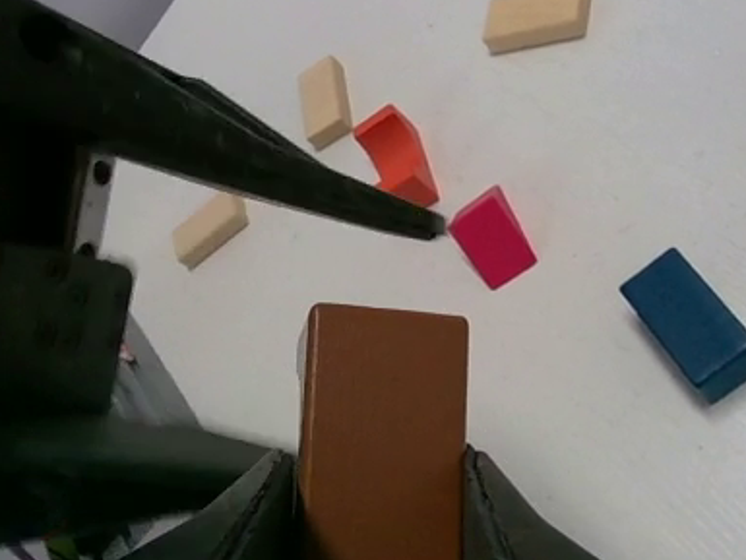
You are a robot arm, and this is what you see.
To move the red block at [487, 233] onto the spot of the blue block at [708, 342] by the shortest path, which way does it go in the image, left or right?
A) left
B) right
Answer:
B
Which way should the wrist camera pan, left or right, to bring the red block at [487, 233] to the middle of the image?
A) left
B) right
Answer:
B
